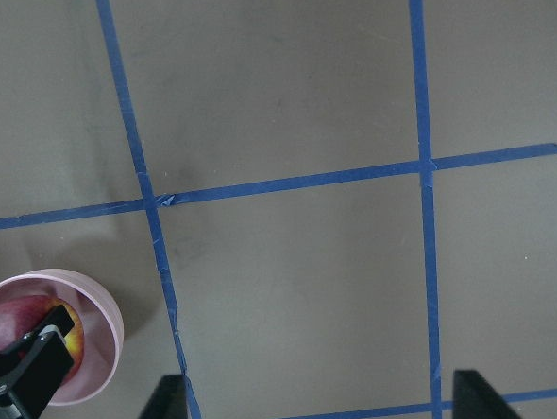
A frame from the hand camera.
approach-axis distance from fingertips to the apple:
7 inches
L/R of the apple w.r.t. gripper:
Left
